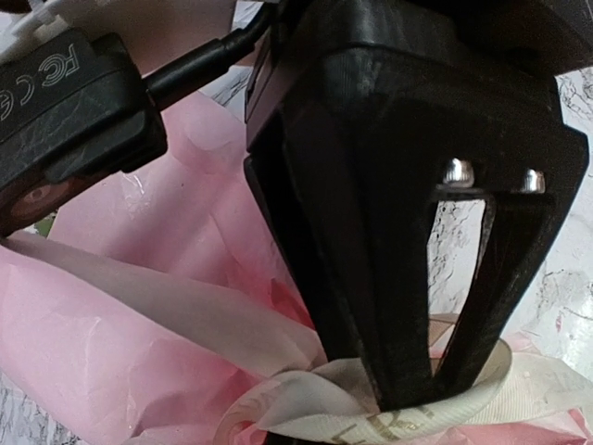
lens-to-point at 185,81 distance (millimeters) ... 62
lens-to-point at 332,313 distance (millimeters) ... 90
camera range gap the point at 75,324 over the point at 560,129 (millimeters) ... 91
the point at 462,387 vs the point at 110,252 farther ... point at 110,252
